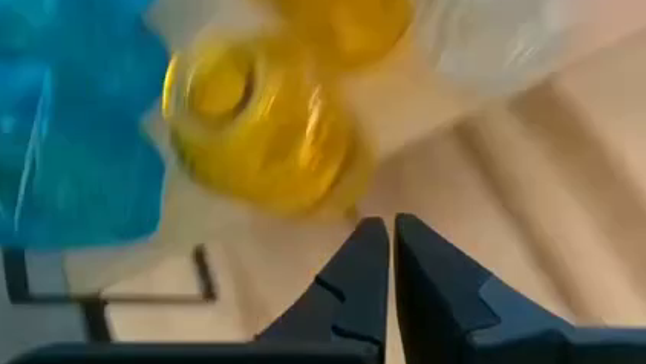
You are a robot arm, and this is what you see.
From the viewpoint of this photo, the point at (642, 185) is 0.33 m away.
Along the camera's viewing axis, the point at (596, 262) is 0.33 m out.
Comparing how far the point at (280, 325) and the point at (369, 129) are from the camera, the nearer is the point at (280, 325).
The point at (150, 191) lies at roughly 0.25 m from the camera.
